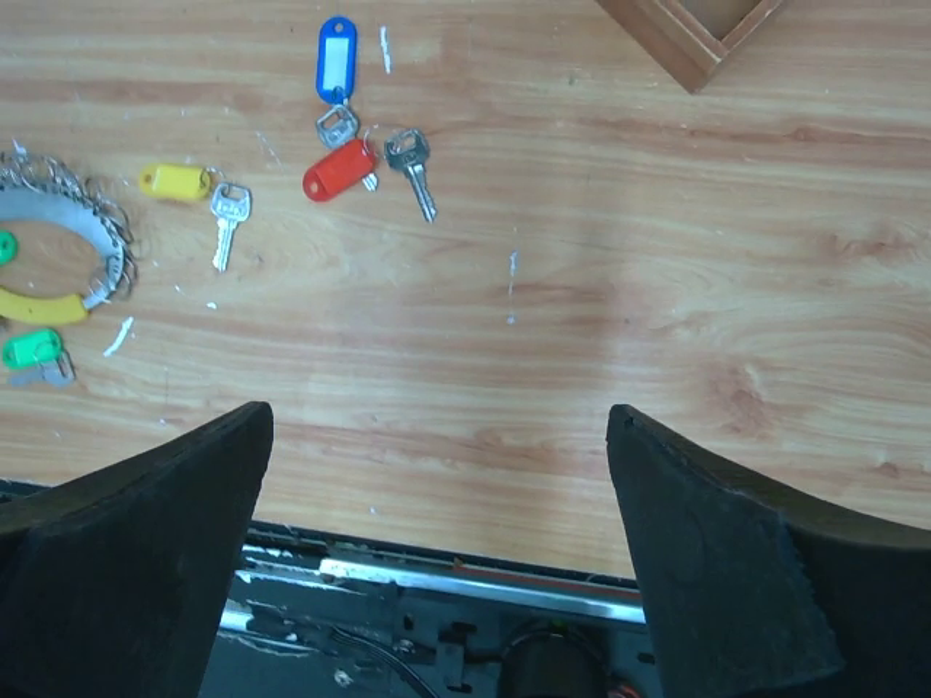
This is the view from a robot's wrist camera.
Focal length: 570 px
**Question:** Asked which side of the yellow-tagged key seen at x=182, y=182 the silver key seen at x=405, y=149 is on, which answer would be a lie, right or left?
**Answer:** left

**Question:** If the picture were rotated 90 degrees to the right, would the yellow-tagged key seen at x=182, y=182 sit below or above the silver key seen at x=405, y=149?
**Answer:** above

